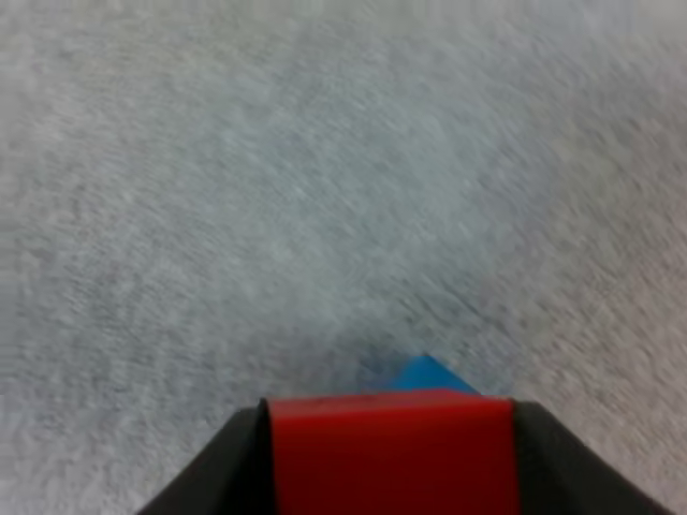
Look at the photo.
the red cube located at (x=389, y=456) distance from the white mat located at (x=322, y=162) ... 131 mm.
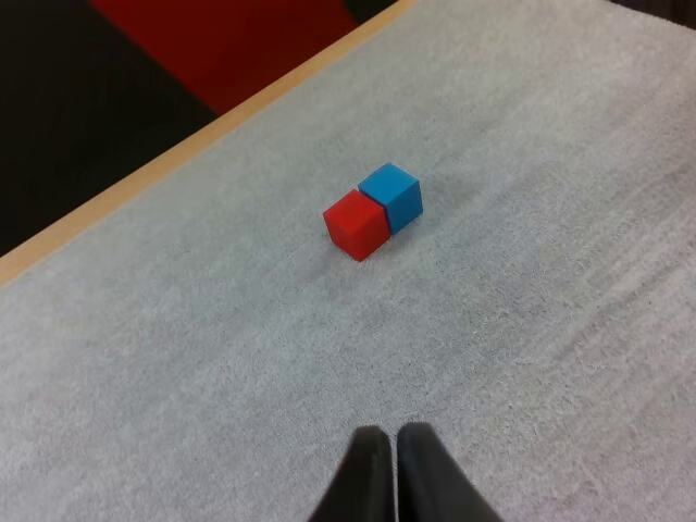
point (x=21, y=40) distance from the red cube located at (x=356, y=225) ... 586 mm.
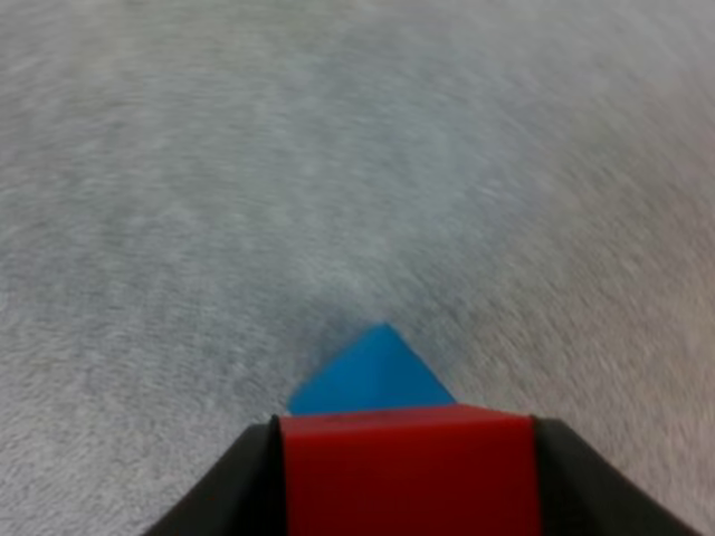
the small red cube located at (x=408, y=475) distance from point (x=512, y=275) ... 161 mm.
